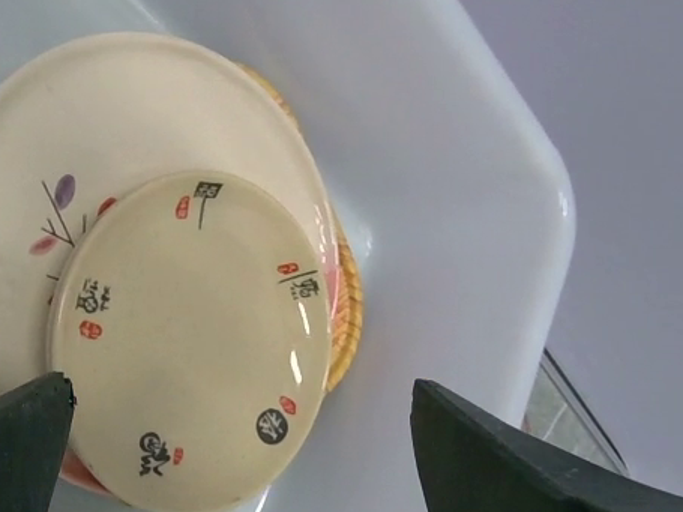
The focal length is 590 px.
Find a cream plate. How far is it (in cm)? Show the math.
Pixel: (191, 317)
Opposite edges: (149, 183), (235, 504)
Apparent span = sqrt((235 - 149)**2 + (504 - 183)**2) = 332 px
Actual span ~ 15.1 cm
Depth = focal length * actual span / apparent span = 590 * 15.1 / 332 = 26.8 cm
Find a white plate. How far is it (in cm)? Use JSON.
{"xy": [110, 113], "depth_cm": 24.8}
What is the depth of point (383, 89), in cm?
30.7
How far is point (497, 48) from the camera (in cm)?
32.3
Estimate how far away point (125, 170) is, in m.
0.253
